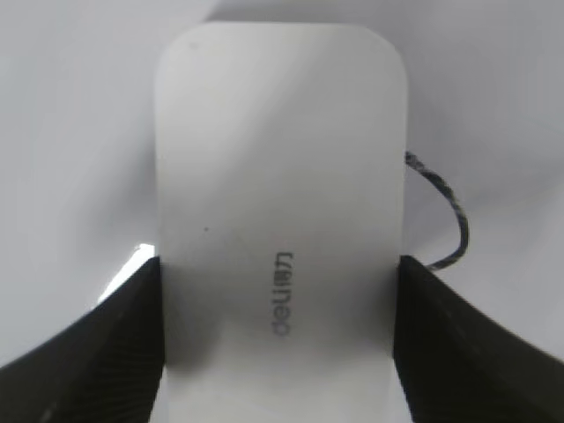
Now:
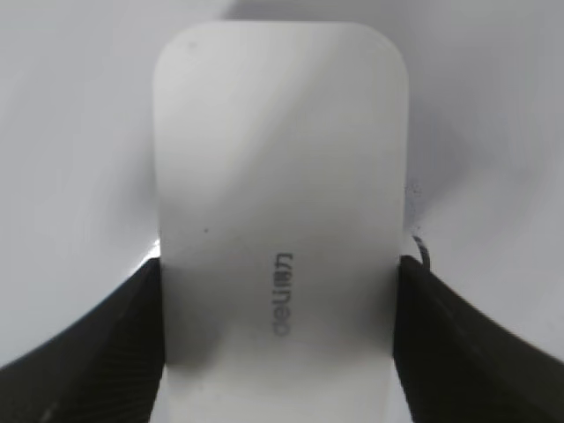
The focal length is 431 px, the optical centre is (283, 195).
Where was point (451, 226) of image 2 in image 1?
[489, 193]
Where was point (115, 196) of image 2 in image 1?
[114, 158]
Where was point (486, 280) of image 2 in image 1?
[526, 252]
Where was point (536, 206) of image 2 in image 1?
out of view
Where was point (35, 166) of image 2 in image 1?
[22, 124]
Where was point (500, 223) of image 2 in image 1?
[543, 189]
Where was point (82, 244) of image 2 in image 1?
[77, 213]
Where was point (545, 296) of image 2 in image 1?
out of view
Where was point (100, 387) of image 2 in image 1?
on the gripper
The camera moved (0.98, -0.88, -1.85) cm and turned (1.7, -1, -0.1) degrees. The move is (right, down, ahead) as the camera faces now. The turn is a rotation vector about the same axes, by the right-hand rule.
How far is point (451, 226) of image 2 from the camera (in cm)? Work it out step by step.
Same point in image 1: (489, 193)
Lens distortion: small
With the camera's turn undone = (489, 193) rotated by (-1.7, 1, 0.1) degrees = (498, 206)
Shift in x = 498 − 451 = 47 px
Pixels from centre = 498 − 283 = 215 px
Depth = (focal length × move right − pixels from centre × move ahead) / shift = (431 × 0.98 − 215 × (-1.85)) / 47 = (422.38 − (-397.75)) / 47 = 820.13 / 47 = 17.4 cm
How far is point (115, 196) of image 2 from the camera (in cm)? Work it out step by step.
Same point in image 1: (114, 158)
Lens distortion: small
With the camera's turn undone = (114, 158) rotated by (-1.7, 1, 0.1) degrees = (123, 171)
Shift in y = 171 − 196 = -25 px
Pixels from centre = 171 − 195 = -24 px
Depth = (focal length × move down − pixels from centre × move ahead) / shift = (431 × (-0.88) − (-24) × (-1.85)) / (-25) = (-379.28 − 44.4) / (-25) = -423.68 / (-25) = 16.9 cm
